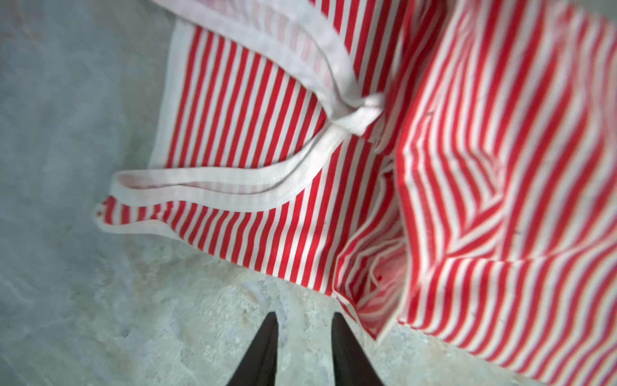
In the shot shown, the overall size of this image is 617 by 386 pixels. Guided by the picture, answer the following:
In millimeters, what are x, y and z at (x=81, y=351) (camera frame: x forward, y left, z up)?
(207, 215, -140)

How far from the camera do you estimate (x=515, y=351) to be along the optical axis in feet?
0.46

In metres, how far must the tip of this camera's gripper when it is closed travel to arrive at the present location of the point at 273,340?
0.02

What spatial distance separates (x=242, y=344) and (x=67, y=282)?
0.17 m

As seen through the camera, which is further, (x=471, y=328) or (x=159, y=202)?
(x=159, y=202)

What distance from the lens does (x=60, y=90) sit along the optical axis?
6.44 inches

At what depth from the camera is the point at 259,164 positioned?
150 millimetres

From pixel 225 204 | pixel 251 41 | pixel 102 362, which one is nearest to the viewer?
pixel 251 41

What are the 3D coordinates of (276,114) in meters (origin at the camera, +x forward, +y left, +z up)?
(0.142, 0.019, 0.050)

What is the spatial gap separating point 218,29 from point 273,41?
0.04 metres

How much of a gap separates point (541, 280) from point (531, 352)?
52 mm

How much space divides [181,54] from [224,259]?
0.450 feet

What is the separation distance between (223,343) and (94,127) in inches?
7.51

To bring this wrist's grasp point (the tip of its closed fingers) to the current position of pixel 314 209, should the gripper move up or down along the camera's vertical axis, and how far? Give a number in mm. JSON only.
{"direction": "up", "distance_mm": 41}

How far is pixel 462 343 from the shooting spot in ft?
0.48

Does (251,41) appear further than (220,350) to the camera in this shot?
No

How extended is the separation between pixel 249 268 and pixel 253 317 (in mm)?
43

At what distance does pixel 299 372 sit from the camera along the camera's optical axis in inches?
7.03

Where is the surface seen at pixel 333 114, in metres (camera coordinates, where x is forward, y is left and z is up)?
(0.136, -0.018, 0.048)

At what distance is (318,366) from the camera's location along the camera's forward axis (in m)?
0.17

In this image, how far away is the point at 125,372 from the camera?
0.666 ft

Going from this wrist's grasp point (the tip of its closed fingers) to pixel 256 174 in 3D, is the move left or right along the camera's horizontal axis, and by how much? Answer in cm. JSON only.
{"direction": "left", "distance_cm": 3.4}

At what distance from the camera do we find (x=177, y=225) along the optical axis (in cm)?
16.7

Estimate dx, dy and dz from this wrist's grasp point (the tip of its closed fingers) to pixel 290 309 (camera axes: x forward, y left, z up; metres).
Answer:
(0.075, 0.012, -0.033)

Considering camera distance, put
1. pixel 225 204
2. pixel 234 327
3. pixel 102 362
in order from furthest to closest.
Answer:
pixel 102 362, pixel 234 327, pixel 225 204

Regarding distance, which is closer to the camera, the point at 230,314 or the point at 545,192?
the point at 545,192

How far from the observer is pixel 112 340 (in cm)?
19.9
